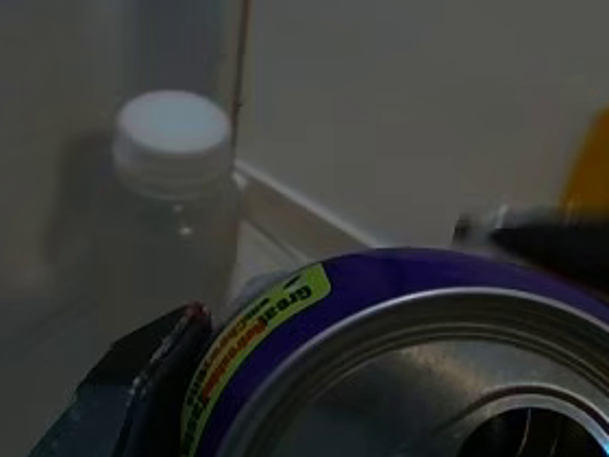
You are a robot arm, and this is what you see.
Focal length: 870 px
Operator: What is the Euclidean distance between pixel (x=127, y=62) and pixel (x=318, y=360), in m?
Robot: 0.284 m.
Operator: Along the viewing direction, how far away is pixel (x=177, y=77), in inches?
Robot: 13.8 in.
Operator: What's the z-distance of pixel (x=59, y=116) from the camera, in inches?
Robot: 13.3 in.
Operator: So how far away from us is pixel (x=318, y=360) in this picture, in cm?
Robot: 8.1 cm.
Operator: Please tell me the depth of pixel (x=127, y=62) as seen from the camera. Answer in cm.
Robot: 34.6 cm.
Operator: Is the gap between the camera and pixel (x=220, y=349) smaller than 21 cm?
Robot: Yes.
